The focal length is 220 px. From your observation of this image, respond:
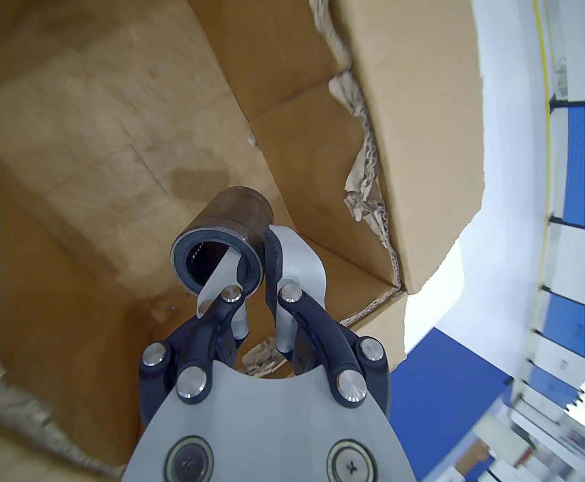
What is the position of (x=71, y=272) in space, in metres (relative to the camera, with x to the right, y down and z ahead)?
(-0.186, 0.034, 0.194)

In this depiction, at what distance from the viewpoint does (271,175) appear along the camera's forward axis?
253mm

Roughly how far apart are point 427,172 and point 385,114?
5.0 centimetres

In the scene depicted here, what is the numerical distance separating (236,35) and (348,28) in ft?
0.328

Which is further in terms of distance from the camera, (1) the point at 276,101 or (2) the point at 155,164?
(2) the point at 155,164

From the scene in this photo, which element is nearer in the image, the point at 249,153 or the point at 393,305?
the point at 393,305

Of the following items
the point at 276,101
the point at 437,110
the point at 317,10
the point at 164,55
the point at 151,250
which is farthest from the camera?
the point at 151,250

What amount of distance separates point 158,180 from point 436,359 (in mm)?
943

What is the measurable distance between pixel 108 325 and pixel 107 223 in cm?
9.5

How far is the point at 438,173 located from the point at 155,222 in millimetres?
248

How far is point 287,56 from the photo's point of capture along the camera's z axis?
0.120m

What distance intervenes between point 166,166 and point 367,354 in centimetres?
22.5

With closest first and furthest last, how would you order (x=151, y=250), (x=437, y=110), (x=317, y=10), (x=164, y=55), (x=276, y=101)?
(x=317, y=10) → (x=437, y=110) → (x=276, y=101) → (x=164, y=55) → (x=151, y=250)

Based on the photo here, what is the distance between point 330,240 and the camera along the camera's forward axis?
0.693ft

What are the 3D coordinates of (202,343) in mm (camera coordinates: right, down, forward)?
(-24, 34, 69)

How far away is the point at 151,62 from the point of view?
0.182m

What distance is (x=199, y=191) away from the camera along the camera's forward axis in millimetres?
232

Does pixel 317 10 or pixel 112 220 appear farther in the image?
pixel 112 220

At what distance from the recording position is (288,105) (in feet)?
0.483

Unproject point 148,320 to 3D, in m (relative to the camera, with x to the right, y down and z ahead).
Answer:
(-0.150, 0.099, 0.254)

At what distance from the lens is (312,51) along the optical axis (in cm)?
10.4

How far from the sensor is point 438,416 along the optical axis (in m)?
0.582

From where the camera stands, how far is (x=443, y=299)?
520 mm
